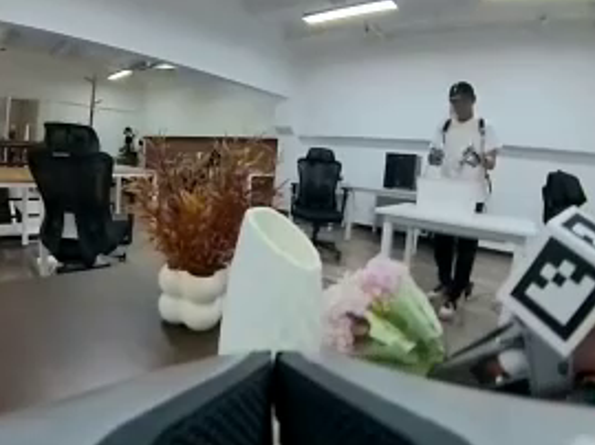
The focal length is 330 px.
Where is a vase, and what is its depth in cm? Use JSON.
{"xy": [269, 285], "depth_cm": 20.7}
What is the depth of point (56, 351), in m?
0.34
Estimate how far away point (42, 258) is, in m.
2.12
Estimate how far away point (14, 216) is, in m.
3.41
